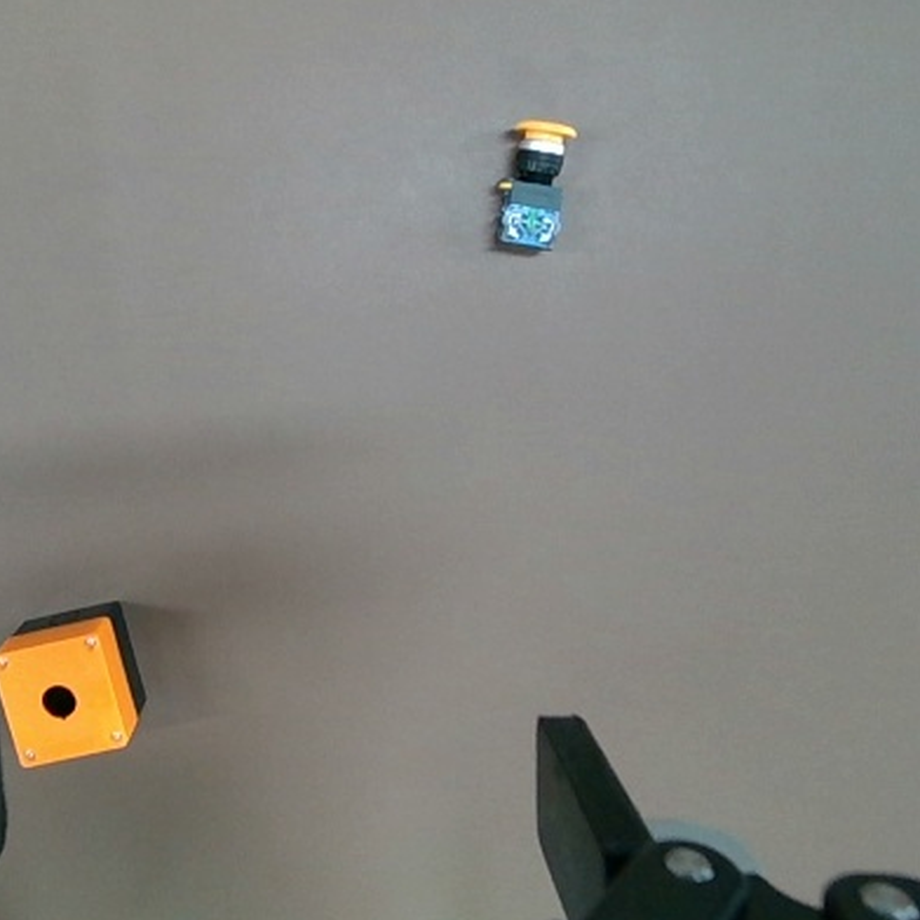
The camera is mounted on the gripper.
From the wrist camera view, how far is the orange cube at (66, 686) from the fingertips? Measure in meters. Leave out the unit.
0.448
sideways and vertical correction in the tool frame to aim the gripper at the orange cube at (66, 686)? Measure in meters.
left by 0.150, down by 0.163
